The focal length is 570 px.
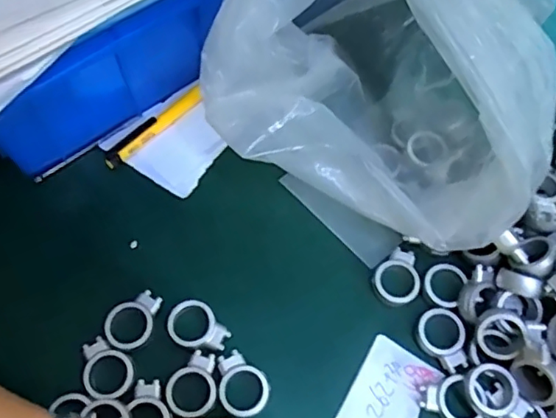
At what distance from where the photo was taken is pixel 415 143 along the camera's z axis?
0.35 m

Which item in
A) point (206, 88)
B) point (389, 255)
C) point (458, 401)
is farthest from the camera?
point (389, 255)

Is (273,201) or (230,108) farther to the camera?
(273,201)

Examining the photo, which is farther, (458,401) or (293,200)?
(293,200)

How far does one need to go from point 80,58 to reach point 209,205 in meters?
0.12

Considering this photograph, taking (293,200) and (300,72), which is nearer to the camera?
(300,72)

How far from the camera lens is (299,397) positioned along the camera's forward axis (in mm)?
303

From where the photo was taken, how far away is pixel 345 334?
32.3 centimetres

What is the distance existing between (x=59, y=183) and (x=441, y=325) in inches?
9.72

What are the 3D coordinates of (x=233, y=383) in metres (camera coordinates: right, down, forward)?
(-0.023, 0.091, 0.300)

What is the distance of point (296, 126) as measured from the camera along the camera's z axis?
29.4 centimetres

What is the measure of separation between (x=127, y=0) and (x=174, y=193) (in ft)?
0.40

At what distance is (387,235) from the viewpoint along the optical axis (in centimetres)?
34.1

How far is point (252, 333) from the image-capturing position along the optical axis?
31.7 cm

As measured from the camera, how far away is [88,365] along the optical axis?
0.30 meters

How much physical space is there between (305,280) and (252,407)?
0.08 metres

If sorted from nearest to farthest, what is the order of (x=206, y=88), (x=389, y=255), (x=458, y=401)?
(x=206, y=88) < (x=458, y=401) < (x=389, y=255)

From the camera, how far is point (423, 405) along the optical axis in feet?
0.99

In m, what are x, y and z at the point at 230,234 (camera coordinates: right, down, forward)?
(-0.029, 0.015, 0.347)

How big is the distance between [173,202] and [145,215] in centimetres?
1.9

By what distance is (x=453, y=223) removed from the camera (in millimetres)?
293

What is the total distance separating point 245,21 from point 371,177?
0.10 m

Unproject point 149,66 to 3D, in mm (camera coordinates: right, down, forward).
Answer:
(-81, -90, 357)
